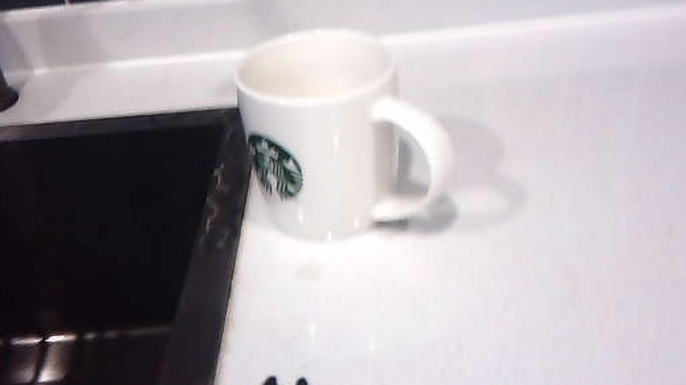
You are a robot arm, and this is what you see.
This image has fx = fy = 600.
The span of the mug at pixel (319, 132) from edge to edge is 92 millimeters.
